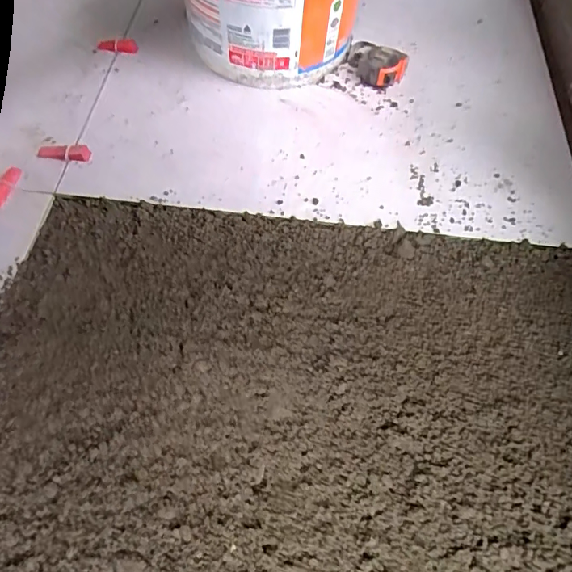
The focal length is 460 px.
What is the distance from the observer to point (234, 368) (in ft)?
1.728

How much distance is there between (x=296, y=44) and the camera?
67.2 cm

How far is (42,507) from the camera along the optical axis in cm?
45.4

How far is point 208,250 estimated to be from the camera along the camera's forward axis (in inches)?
23.49

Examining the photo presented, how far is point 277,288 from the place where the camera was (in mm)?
576

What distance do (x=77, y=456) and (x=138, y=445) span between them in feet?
0.199

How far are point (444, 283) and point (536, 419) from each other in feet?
0.610

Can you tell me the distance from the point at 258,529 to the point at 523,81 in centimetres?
82.2

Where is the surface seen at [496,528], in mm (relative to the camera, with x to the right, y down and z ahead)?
(210, 243, 463)

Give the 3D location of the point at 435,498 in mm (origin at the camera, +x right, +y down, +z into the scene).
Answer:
(152, 216, 471)

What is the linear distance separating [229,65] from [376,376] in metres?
0.529

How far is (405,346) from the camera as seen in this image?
1.782ft

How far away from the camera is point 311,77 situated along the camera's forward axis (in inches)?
29.22

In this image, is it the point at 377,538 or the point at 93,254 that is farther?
the point at 93,254

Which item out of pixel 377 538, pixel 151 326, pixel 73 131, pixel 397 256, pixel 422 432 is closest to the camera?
pixel 377 538

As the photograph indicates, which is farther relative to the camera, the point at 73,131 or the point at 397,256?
the point at 73,131

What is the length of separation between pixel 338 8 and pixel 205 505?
2.183 ft

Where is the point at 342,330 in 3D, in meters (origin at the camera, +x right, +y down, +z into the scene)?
(0.067, 0.052, 0.550)

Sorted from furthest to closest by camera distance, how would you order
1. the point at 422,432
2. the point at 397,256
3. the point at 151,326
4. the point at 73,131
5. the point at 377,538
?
the point at 73,131, the point at 397,256, the point at 151,326, the point at 422,432, the point at 377,538

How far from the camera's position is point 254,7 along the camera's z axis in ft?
2.035

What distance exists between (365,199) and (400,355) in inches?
9.16

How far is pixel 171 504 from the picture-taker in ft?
1.519
